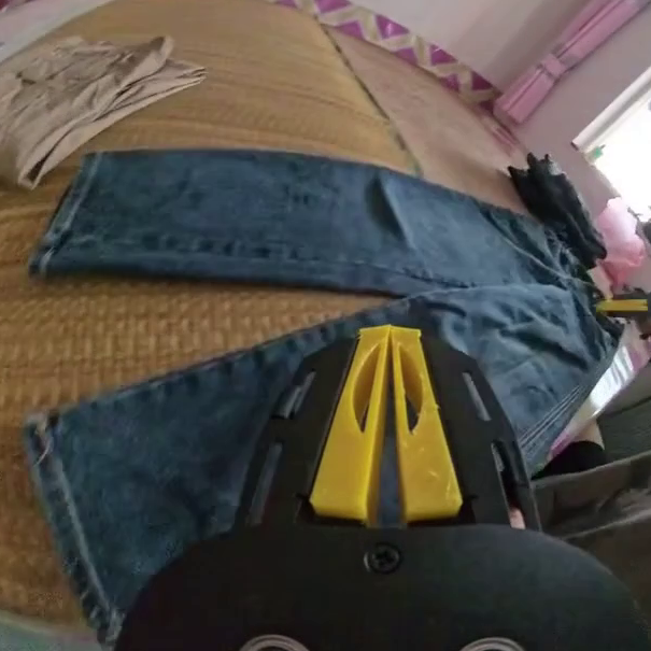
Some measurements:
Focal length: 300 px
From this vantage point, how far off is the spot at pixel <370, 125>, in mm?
716 mm, roughly.
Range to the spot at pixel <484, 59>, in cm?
188.9 cm.
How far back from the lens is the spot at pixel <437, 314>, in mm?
I'd say 376 mm.
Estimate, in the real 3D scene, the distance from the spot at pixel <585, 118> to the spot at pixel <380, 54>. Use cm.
Around 183.9 cm.
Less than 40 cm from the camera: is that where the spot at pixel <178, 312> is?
yes
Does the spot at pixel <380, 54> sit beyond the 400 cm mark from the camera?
no
